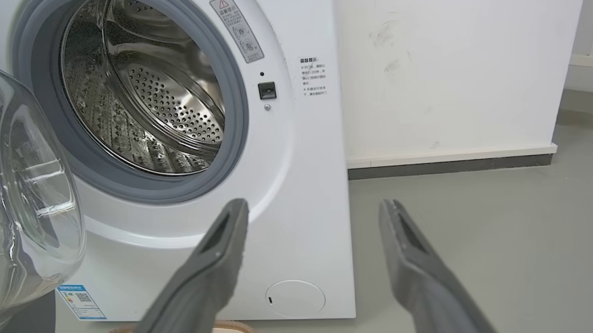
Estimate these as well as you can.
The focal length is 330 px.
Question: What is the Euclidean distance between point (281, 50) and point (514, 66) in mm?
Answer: ~851 millimetres

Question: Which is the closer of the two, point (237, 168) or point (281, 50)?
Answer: Point (281, 50)

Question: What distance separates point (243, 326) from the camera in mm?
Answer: ~509 millimetres

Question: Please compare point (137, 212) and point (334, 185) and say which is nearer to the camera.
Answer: Point (334, 185)

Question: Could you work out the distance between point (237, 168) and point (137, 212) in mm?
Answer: ~207 millimetres

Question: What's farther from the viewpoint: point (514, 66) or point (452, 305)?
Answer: Point (514, 66)

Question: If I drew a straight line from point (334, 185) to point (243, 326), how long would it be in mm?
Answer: ~265 millimetres

